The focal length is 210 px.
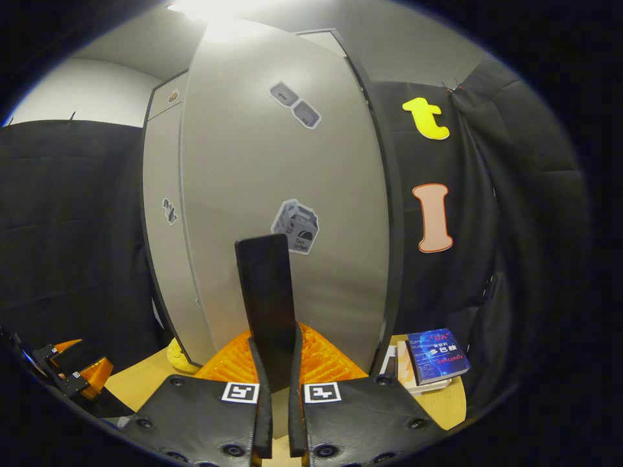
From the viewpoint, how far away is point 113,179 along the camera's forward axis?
28.96 inches

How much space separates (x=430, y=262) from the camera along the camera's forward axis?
2.574 ft

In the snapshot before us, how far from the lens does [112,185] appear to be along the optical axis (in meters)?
0.739

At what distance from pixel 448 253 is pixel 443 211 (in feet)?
0.653

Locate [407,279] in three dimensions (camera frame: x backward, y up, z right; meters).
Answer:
(-0.808, -0.214, 0.418)

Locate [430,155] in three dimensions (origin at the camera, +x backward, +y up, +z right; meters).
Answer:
(-0.748, 0.378, 0.533)

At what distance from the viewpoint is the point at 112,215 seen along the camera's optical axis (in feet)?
2.532

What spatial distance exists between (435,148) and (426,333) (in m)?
0.839

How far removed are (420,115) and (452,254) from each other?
725mm

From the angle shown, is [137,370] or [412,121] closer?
[137,370]

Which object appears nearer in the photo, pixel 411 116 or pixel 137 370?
pixel 137 370

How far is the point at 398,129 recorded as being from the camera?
2.522 ft

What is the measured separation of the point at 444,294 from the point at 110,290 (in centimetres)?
175.2

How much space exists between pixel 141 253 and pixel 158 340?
2.048 ft

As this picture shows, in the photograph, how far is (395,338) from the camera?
712mm

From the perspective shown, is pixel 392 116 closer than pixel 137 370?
No

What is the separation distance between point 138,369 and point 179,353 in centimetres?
19.5

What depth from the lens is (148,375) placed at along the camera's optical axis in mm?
327

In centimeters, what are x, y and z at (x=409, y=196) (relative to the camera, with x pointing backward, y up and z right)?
(-78.5, 17.0, 41.0)

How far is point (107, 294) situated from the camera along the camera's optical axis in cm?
70.1

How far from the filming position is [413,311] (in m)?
0.812
